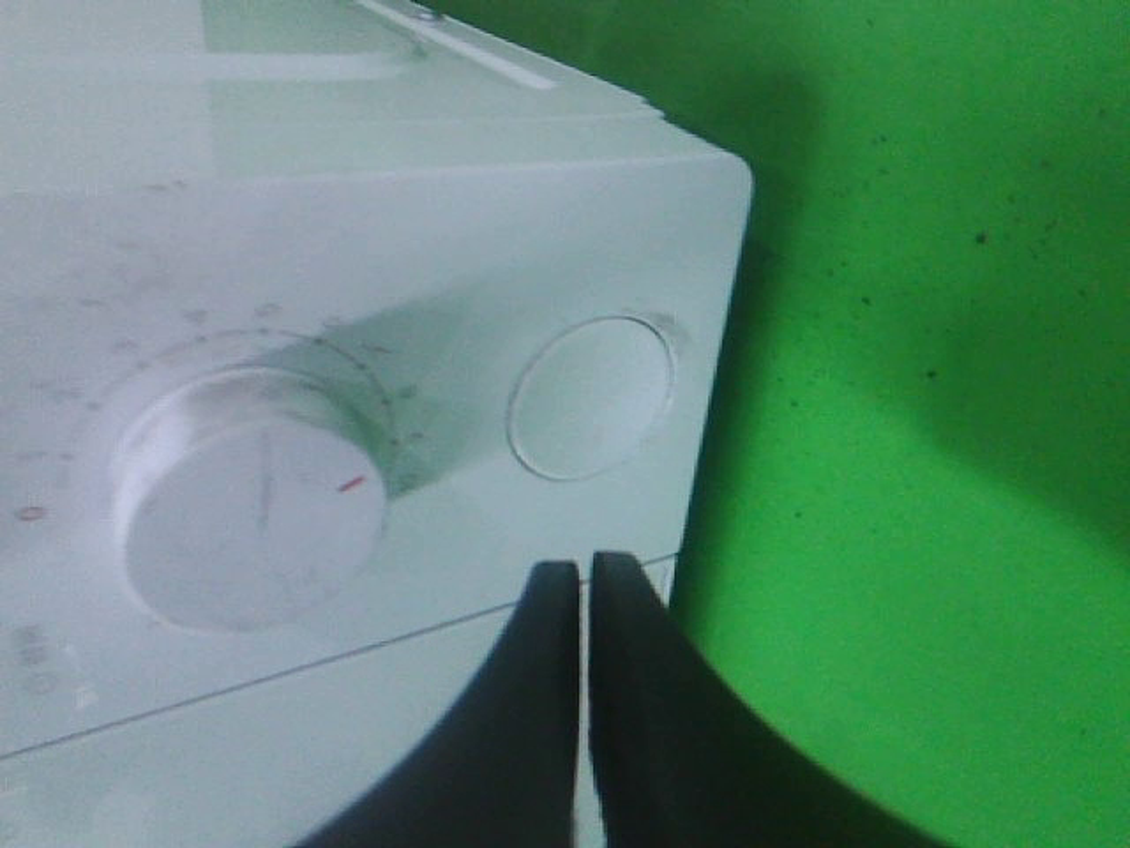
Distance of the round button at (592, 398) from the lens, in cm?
16.3 cm
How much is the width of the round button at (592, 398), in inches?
1.4 in
